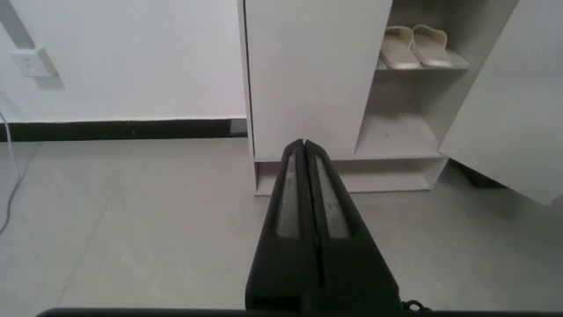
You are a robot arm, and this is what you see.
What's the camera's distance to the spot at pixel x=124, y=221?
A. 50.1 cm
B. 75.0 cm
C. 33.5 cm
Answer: B
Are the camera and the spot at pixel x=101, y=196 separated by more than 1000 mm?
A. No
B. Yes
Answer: A
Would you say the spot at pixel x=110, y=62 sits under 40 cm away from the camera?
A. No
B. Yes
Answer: A
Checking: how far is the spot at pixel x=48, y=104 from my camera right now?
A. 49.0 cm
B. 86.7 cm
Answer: B
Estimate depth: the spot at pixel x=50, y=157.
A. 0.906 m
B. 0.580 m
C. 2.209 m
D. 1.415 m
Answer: A
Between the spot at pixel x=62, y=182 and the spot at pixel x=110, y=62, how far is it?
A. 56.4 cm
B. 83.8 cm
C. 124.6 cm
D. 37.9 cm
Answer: D
